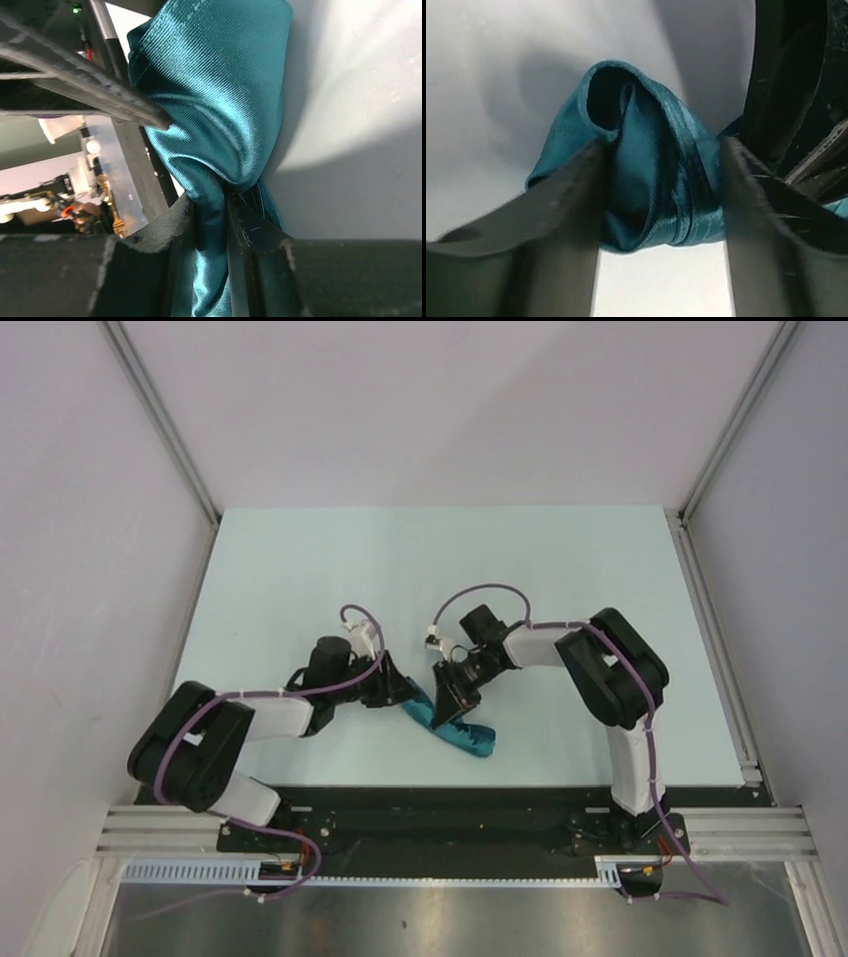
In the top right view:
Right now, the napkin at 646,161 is 1 centimetre from the gripper tips.
